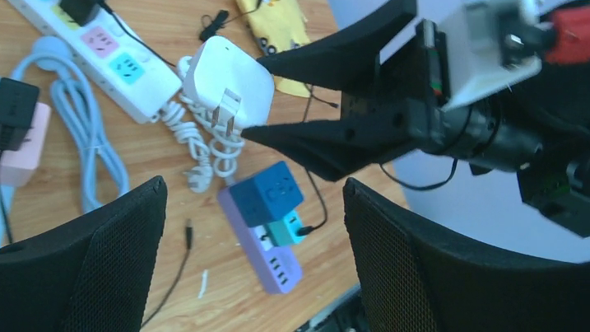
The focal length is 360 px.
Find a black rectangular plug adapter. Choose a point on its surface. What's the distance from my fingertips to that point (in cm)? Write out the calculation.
Where the fingertips would meet: pixel (252, 182), depth ≈ 14.9 cm
Black rectangular plug adapter: pixel (11, 114), depth ≈ 23.7 cm
Forward = object depth - fingertip depth = 23.7 - 14.9 = 8.8 cm
Right of the fingertips ≈ -16.3 cm
Down from the fingertips ≈ -3.5 cm
Total distance = √(forward² + right² + down²) = √(8.8² + (-16.3)² + (-3.5)²) = 18.9 cm
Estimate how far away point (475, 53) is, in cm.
17.9
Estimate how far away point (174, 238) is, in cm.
42.3
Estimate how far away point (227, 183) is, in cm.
48.7
